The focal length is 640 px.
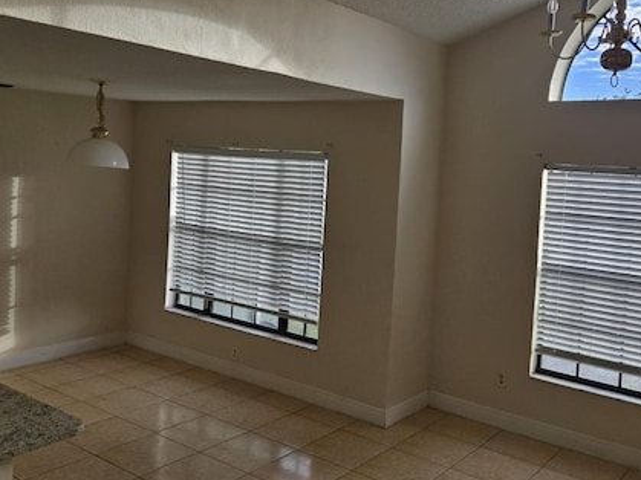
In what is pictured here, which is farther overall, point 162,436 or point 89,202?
point 89,202

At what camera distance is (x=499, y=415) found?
4.61m

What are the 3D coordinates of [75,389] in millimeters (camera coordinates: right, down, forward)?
(-1886, 1145, 5233)

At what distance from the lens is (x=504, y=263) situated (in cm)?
447

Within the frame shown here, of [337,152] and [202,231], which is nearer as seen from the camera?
[337,152]

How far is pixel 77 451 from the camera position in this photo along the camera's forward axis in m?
4.17

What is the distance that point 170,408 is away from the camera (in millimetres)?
4889

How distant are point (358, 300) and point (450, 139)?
1.37 metres

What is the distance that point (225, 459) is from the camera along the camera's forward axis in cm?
411

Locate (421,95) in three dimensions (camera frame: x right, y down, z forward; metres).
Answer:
(0.72, -1.03, 4.48)

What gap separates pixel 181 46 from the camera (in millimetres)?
2776

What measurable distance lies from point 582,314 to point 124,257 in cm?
421

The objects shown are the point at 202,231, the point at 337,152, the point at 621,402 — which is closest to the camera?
the point at 621,402

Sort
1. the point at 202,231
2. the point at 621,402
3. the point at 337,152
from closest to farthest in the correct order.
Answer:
the point at 621,402
the point at 337,152
the point at 202,231

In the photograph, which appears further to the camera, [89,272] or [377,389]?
[89,272]

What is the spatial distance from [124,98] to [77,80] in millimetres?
1441

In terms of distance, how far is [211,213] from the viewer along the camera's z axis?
5.73 metres

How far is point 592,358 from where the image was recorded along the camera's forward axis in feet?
13.6

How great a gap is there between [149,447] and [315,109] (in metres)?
2.61

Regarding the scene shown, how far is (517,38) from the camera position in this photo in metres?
4.28

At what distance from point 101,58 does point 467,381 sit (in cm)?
331

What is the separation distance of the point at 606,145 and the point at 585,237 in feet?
2.01

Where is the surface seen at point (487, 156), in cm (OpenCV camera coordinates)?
(119, -60, 450)
